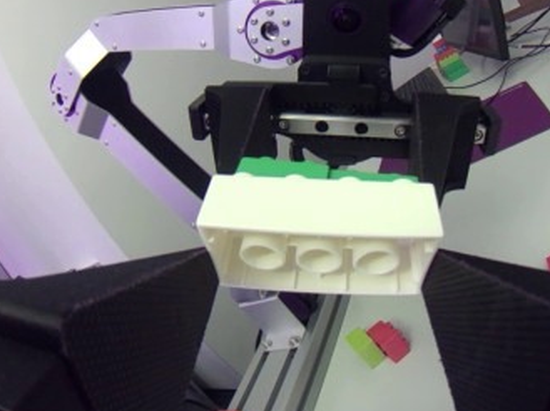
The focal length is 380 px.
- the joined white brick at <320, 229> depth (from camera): 94 millimeters
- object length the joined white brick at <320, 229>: 65 millimeters
